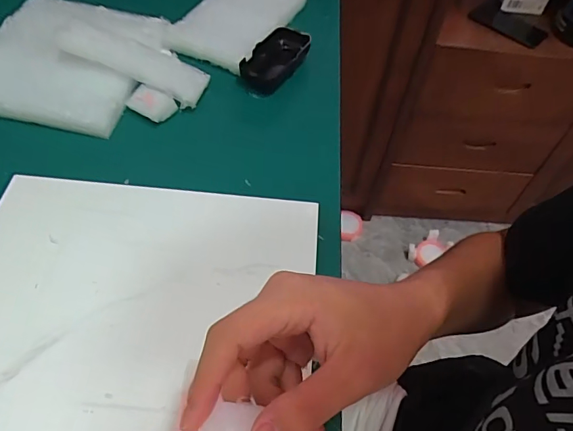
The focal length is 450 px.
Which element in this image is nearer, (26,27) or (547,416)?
(547,416)

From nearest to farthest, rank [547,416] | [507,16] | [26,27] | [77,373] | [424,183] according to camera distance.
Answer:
[547,416]
[77,373]
[26,27]
[507,16]
[424,183]

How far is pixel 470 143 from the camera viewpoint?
121.2 cm

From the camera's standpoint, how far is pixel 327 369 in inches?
8.06

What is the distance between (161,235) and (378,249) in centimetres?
104.9

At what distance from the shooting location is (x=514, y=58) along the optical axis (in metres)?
0.996

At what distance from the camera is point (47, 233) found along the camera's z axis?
16.18 inches

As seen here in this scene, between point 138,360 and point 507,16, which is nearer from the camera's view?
point 138,360

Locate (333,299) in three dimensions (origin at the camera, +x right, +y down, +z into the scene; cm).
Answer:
(2.3, 4.1, 21.9)

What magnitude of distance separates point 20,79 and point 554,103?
1.113 m

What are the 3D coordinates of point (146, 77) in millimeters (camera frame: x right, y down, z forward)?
(-161, -157, 534)

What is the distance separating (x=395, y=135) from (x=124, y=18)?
746 millimetres

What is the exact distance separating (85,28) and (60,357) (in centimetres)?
38.2

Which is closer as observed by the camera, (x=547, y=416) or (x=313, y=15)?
(x=547, y=416)

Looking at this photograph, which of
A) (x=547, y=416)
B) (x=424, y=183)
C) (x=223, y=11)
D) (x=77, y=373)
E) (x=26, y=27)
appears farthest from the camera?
(x=424, y=183)

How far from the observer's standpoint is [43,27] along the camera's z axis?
548mm

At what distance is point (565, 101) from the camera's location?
1.091m

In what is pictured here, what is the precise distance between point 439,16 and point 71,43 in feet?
2.249

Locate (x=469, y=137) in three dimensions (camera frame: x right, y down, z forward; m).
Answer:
(0.482, -0.201, 1.196)

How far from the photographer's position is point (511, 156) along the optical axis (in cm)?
124.0

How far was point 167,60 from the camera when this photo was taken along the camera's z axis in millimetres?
546

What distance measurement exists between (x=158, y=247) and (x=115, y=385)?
12.9 centimetres

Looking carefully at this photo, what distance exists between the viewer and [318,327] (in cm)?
21.2
